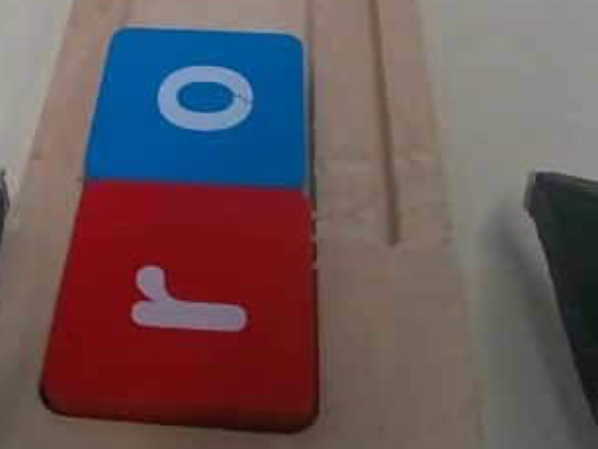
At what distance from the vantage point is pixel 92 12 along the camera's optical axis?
0.12m

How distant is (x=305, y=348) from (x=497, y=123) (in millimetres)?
59

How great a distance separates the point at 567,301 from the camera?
0.10 metres

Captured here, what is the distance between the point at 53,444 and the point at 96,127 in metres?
0.04

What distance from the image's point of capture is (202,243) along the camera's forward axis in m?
0.09

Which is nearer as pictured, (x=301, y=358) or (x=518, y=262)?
(x=301, y=358)

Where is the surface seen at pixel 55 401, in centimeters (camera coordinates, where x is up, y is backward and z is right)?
(-1.9, -8.3, -2.6)

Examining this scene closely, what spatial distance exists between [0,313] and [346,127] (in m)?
0.05

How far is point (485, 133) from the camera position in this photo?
0.413ft

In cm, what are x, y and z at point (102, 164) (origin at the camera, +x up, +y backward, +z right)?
(0.8, -10.0, -2.6)

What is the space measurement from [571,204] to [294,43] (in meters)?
0.04

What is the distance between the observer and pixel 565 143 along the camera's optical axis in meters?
0.13

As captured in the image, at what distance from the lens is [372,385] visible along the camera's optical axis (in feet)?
0.29

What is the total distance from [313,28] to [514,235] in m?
0.04

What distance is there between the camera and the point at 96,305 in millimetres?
88

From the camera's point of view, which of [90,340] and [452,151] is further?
[452,151]

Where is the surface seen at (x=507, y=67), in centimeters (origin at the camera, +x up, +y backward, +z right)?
(2.7, -13.5, 3.6)

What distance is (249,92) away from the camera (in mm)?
107

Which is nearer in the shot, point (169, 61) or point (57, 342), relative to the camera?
point (57, 342)

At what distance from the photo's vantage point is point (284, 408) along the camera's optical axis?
84 mm
